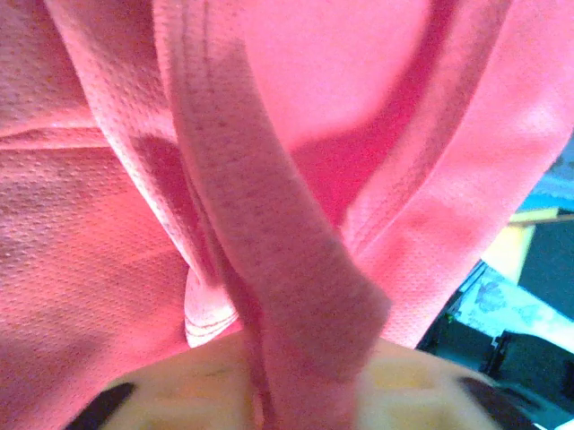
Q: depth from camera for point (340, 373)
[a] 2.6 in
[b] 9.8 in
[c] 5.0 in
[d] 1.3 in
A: a
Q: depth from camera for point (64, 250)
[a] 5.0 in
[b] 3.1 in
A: b
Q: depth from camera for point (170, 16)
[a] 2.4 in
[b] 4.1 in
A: a
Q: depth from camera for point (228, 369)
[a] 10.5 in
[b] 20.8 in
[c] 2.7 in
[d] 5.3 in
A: c
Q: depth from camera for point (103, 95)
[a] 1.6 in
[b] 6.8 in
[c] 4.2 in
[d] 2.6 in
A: d
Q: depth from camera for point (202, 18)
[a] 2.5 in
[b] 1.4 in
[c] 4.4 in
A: a
